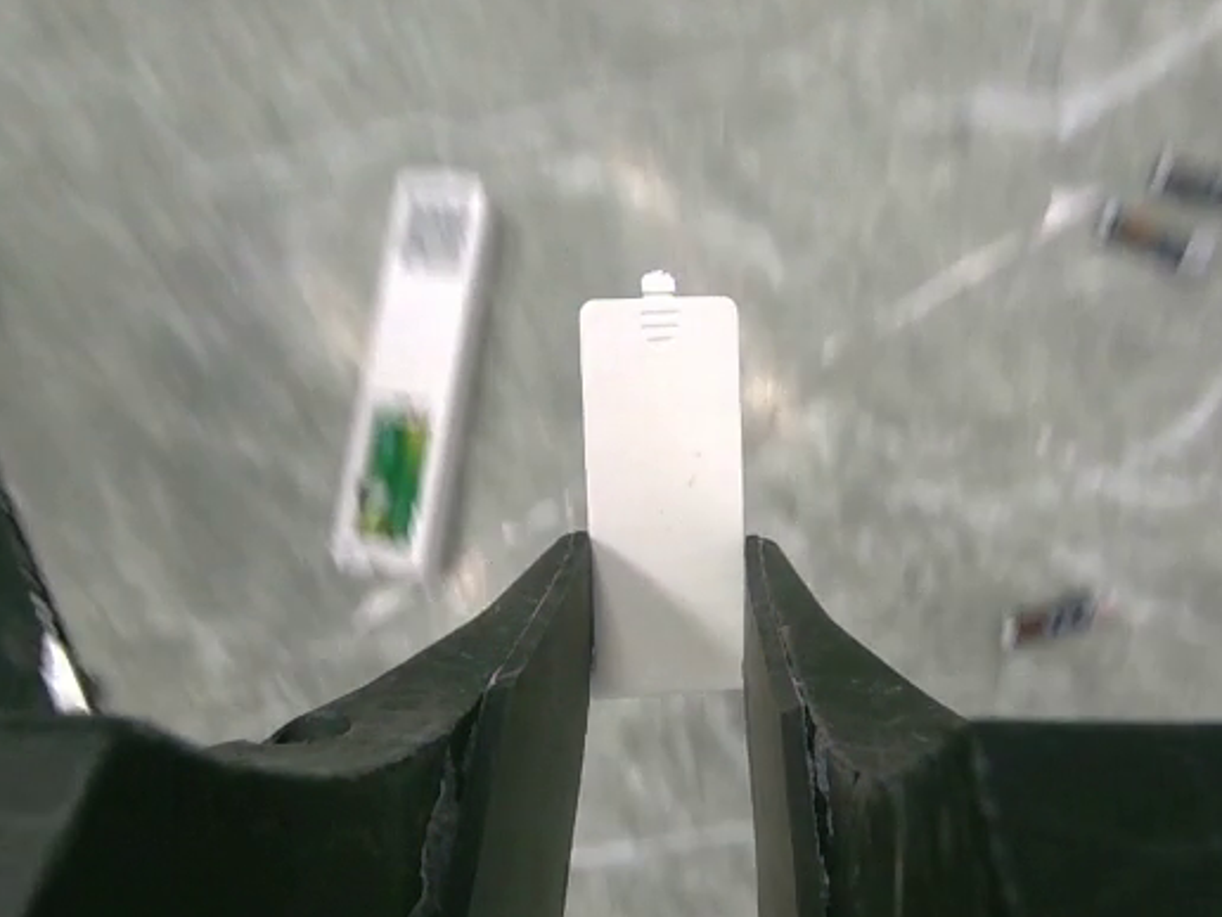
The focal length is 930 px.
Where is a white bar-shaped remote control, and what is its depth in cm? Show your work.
Location: (394, 508)
Edge pixels: (383, 575), (455, 171)
Apparent size = √((455 - 383)² + (575 - 171)²) = 410 px
Physical size ≈ 16.2 cm
Depth = focal length × physical size / apparent size = 930 × 16.2 / 410 = 36.7 cm
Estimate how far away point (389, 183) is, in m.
0.376
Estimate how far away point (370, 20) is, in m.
0.388
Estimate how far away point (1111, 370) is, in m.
0.346
